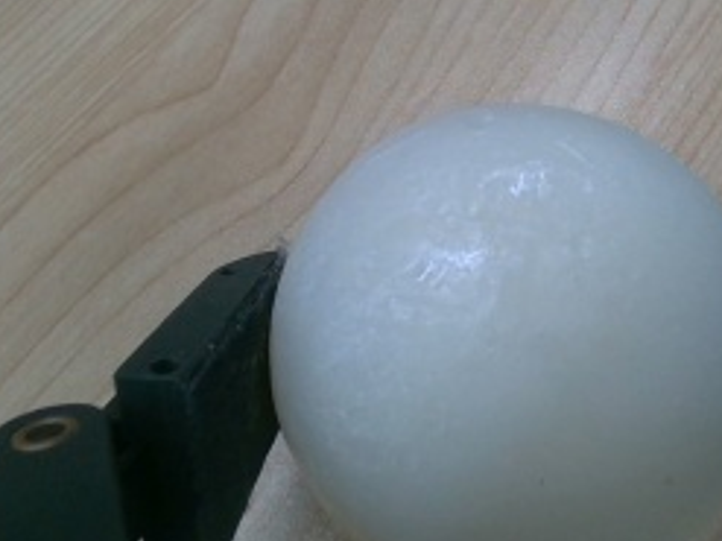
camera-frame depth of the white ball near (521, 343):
0.064 meters
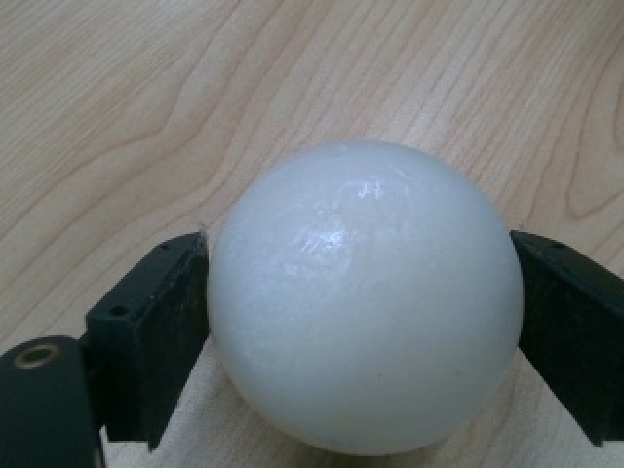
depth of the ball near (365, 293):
0.068 meters
